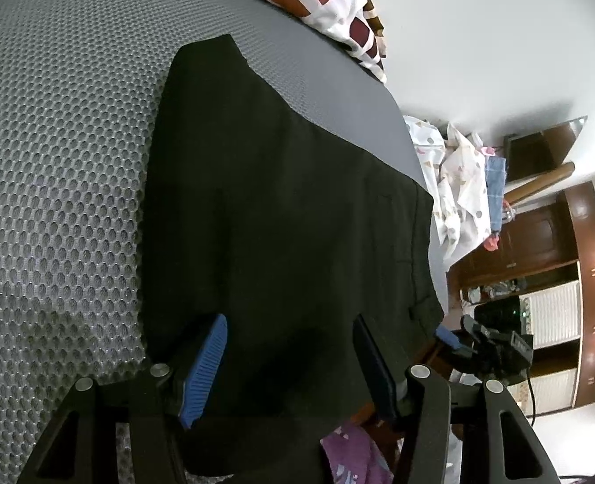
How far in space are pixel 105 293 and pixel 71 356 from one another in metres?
0.033

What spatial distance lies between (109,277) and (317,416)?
5.02 inches

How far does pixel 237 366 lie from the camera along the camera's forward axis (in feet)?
0.385

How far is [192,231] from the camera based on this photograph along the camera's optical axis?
0.117 m

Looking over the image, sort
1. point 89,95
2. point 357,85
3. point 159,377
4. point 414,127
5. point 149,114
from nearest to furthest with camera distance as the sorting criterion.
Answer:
point 159,377
point 89,95
point 149,114
point 357,85
point 414,127

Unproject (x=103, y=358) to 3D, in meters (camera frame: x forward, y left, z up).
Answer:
(0.085, 0.081, -0.049)

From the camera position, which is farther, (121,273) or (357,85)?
(357,85)

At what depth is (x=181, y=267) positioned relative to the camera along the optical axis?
0.364 feet

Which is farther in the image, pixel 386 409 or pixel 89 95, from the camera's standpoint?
pixel 89 95

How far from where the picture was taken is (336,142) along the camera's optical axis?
0.212 metres

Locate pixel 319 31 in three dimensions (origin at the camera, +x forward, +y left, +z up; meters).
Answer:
(0.360, -0.042, 0.359)

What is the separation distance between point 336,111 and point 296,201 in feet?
0.708

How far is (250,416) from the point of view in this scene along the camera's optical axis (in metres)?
0.111

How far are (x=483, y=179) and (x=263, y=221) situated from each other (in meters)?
1.070

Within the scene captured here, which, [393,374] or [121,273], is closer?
[393,374]

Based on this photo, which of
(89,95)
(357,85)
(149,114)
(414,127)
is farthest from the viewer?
(414,127)

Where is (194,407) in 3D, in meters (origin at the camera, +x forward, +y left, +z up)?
(0.062, 0.029, -0.047)

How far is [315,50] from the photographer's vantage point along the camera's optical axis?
32.8 centimetres

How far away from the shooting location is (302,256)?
0.150 m

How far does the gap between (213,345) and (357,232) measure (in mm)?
130

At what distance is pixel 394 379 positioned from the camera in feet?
0.223

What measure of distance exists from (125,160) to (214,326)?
0.303ft

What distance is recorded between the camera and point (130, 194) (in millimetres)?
112
